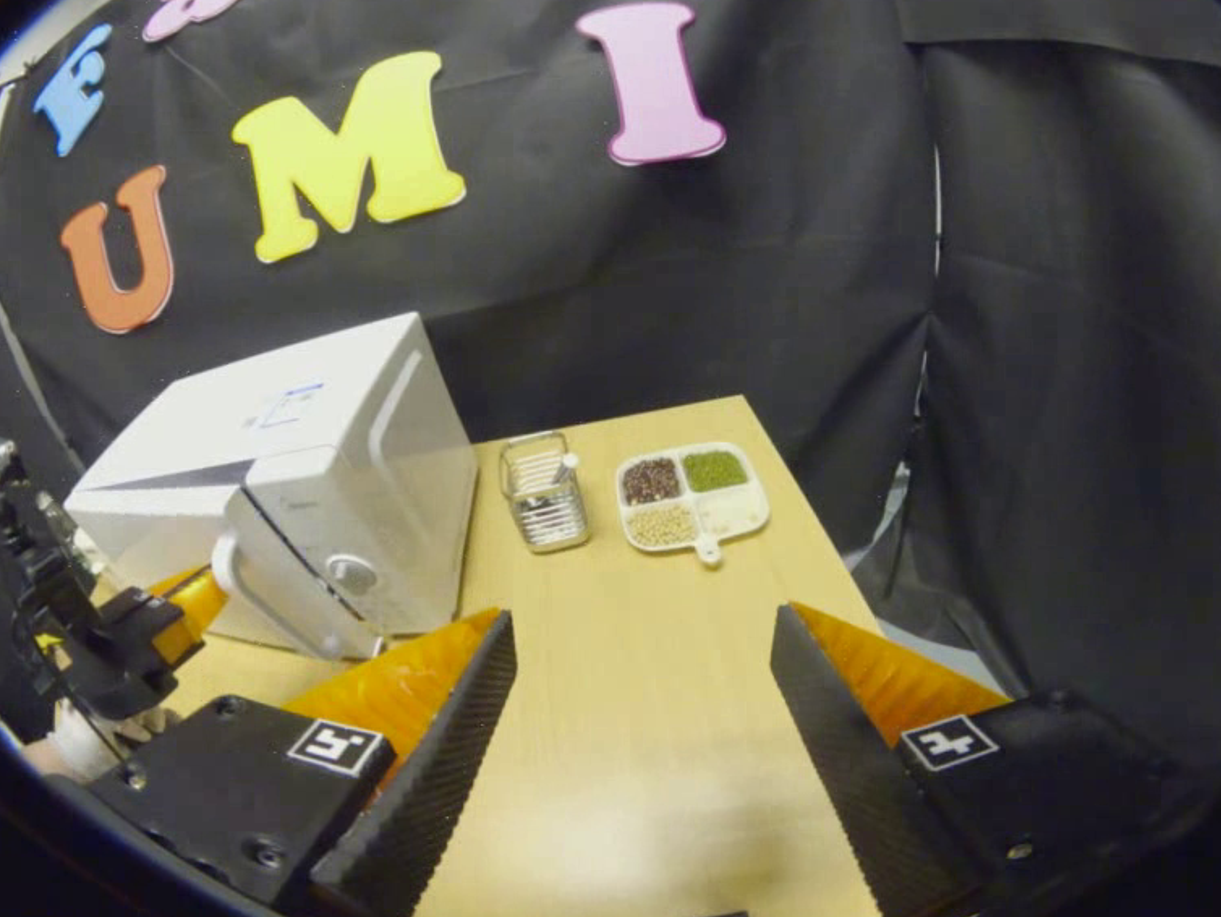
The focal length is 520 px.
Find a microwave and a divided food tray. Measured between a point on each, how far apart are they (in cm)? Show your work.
Microwave: pixel (289, 470), depth ≈ 31.9 cm
Divided food tray: pixel (692, 503), depth ≈ 56.7 cm
Offset across the image ≈ 32.7 cm
Depth offset = 56.7 − 31.9 = 24.8 cm
Straight-line distance = √(offset across the image² + depth offset²) = √(32.7² + 24.8²) = 41.0 cm
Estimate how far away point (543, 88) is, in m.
0.581
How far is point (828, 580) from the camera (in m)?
0.450
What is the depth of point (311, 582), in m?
0.363
